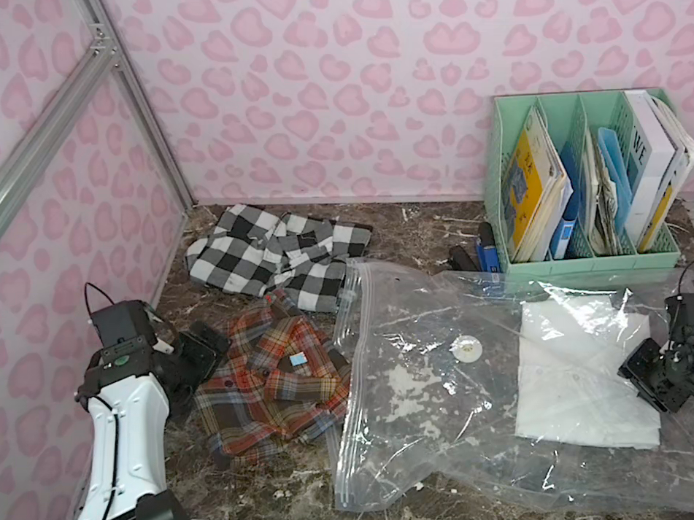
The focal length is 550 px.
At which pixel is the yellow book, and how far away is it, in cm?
(538, 188), 95.6 cm
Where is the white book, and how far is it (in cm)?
(650, 193), 101.1 cm
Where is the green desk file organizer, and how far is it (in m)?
(573, 182), 0.903 m
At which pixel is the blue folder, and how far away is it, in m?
(614, 164), 0.946 m
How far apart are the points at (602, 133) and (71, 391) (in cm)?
99.5
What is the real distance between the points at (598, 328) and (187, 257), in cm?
80.1
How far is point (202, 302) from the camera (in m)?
1.068
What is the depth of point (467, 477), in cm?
85.0
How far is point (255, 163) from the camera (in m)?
1.201
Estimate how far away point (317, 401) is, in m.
0.902
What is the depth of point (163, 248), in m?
1.195
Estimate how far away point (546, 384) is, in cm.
92.6
